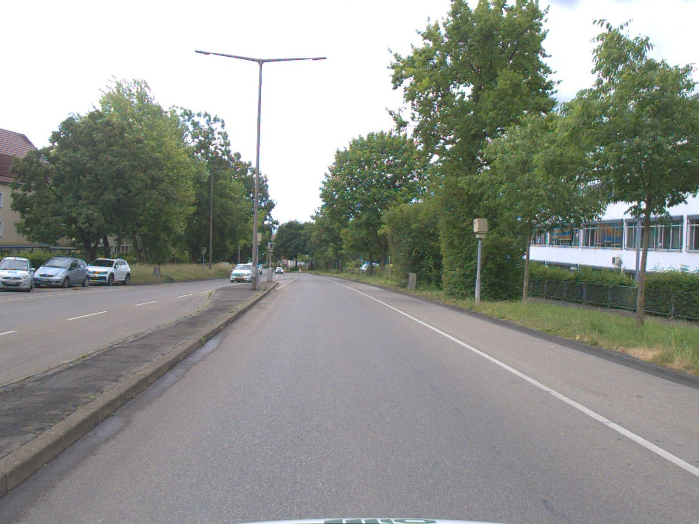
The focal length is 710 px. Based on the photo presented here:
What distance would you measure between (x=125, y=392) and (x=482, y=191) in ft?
61.1

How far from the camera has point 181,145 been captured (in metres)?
63.4

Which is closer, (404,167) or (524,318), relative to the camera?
(524,318)

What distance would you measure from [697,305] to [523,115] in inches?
355

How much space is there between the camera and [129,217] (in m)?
50.0

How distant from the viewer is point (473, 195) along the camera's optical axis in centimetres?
2862

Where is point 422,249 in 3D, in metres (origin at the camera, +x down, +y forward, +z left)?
(-0.66, 39.69, -4.08)

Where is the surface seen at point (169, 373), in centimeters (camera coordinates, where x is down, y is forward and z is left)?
(145, 961, 245)

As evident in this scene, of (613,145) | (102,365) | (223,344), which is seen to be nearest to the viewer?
(102,365)

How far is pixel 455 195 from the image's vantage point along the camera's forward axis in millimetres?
28981

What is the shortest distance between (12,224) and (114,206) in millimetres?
28362

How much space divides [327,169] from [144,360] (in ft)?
195

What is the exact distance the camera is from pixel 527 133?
2375 cm

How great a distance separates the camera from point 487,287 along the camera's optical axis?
27484 mm

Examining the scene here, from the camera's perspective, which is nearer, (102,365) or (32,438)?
(32,438)

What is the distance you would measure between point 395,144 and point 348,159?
503 cm

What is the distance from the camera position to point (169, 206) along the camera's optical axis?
2370 inches

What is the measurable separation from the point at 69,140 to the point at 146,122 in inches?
503

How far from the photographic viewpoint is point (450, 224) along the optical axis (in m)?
29.1

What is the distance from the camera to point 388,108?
1283 inches

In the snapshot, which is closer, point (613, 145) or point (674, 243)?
point (613, 145)

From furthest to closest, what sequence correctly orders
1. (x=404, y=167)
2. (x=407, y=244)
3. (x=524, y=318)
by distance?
(x=404, y=167)
(x=407, y=244)
(x=524, y=318)

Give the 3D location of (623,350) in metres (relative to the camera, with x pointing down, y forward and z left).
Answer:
(1.43, 11.97, -4.63)
